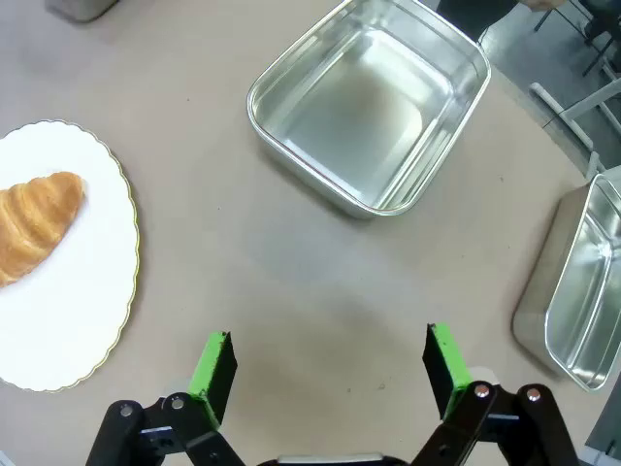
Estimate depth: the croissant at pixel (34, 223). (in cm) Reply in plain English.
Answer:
The croissant at pixel (34, 223) appears at a camera distance of 19.6 cm.
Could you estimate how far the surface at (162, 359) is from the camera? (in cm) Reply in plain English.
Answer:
Relative to the camera, the surface at (162, 359) sits at a depth of 23.1 cm.
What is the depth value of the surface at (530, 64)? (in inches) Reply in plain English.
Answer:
From where the picture was taken, the surface at (530, 64) is about 55.2 in away.
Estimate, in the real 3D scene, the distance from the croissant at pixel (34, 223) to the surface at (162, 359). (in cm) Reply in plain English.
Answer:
distance from the croissant at pixel (34, 223) to the surface at (162, 359) is roughly 13.9 cm
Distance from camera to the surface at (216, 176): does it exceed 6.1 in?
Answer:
yes
